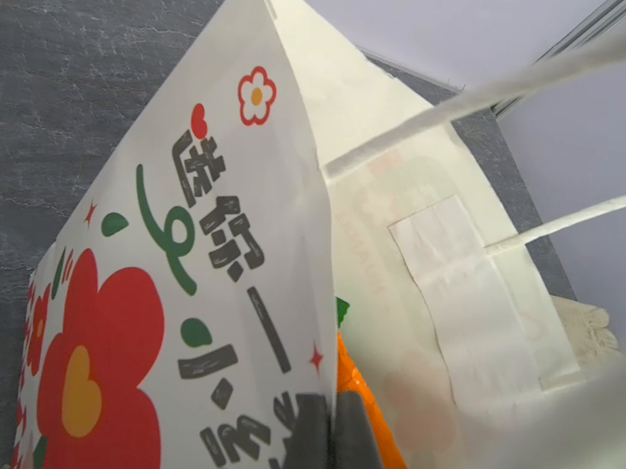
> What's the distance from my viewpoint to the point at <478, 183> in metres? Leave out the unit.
0.234
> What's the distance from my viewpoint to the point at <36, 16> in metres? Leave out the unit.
0.394
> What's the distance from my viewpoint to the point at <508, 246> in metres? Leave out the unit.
0.233
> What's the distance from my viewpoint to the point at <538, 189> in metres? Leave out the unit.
0.837
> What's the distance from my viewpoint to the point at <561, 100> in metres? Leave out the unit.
0.804
